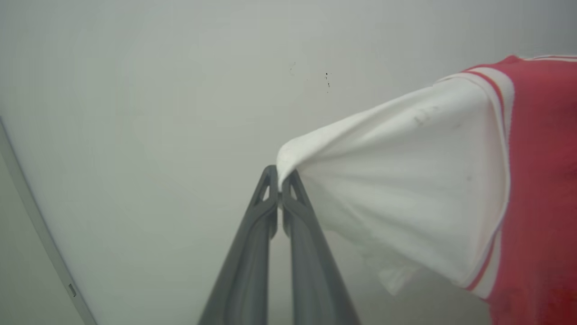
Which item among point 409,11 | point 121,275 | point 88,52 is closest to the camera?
point 88,52

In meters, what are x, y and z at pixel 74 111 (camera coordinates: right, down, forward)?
(-0.494, -0.102, 0.489)

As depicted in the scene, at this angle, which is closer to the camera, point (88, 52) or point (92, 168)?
point (88, 52)

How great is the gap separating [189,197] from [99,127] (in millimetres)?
282

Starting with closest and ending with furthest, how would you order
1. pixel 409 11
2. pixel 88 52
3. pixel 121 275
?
pixel 88 52 → pixel 409 11 → pixel 121 275

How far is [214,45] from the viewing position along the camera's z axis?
0.519m

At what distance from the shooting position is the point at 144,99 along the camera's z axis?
529 millimetres

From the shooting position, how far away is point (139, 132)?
540 mm

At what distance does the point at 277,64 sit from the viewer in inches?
20.91

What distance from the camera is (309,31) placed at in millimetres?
522

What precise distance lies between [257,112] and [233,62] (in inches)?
5.16

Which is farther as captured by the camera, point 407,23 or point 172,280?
point 172,280

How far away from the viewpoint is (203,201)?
1.868 feet

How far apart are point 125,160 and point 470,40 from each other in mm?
927

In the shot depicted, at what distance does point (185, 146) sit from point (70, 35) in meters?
0.337

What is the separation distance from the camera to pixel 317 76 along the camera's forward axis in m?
0.539

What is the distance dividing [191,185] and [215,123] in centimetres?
17.2

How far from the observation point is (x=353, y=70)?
1.771 ft

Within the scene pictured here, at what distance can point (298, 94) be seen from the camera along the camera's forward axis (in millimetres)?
543

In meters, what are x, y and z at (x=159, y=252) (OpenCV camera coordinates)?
(-0.346, 0.260, 0.585)

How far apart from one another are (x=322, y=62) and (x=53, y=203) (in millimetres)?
799

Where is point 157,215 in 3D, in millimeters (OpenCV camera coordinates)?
(-342, 158, 571)

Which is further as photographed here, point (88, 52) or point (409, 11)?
point (409, 11)
